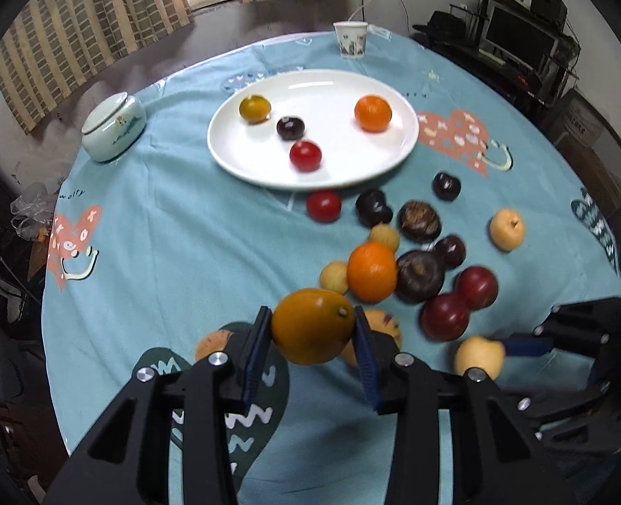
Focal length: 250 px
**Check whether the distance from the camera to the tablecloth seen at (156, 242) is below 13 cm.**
no

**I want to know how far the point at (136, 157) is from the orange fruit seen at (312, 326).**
Roughly 38.3 cm.

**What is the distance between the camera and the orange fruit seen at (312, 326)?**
Looks like 10.1 cm.

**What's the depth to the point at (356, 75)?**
It's roughly 30.1 cm from the lens.

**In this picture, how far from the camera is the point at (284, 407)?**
16.2 cm from the camera.

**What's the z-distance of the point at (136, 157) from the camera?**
Maybe 30.0 cm.

